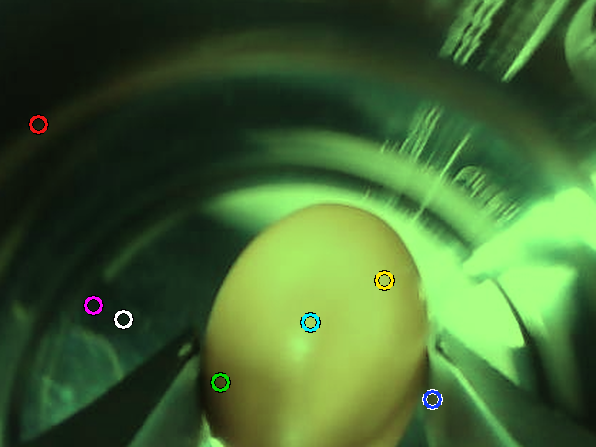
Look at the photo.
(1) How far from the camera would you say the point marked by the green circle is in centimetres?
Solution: 11.1 cm from the camera.
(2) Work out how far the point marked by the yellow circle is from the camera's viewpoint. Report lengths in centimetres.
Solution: I'd say 11.3 cm.
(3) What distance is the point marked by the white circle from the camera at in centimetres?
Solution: Maybe 19.2 cm.
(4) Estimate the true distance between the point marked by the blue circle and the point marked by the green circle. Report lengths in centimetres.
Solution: About 3.9 cm.
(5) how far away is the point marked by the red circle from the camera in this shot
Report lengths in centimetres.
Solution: It's roughly 16.2 cm from the lens.
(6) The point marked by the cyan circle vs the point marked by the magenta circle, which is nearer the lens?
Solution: Pretty sure it's the point marked by the cyan circle.
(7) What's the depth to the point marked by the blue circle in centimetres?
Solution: Close to 11.8 cm.
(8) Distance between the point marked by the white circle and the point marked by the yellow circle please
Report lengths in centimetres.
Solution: Roughly 10.5 cm in a straight line.
